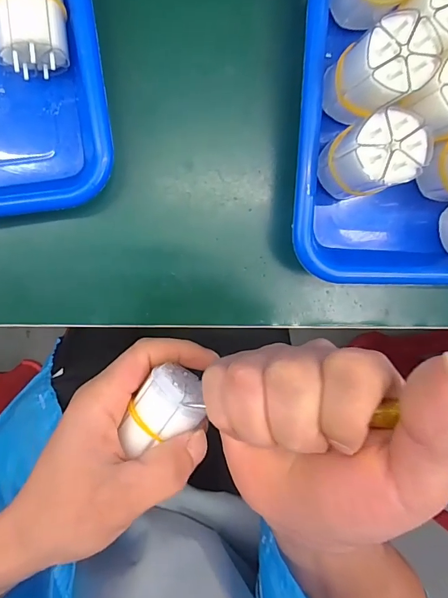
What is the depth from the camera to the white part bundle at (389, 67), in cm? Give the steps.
Edge pixels: (326, 114), (433, 26)
True size across the line of sight ≈ 7.7 cm
Apparent size = √((433 - 326)² + (114 - 26)²) = 139 px
Focal length ≈ 400 px
Depth = focal length × true size / apparent size = 400 × 7.7 / 139 = 22.2 cm
